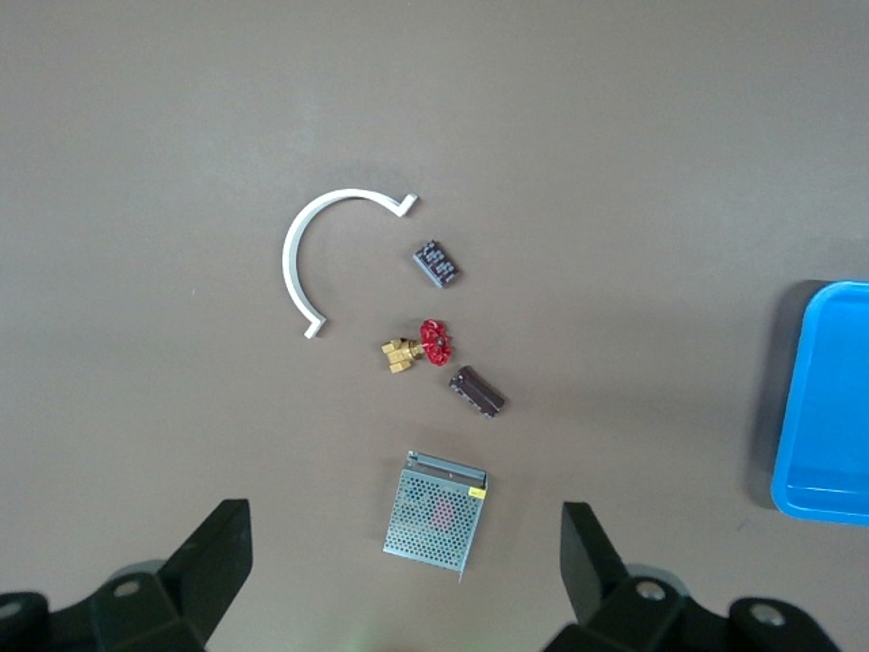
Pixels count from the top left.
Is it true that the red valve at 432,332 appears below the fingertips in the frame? no
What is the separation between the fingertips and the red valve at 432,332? 40.8 centimetres
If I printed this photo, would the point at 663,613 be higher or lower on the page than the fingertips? lower
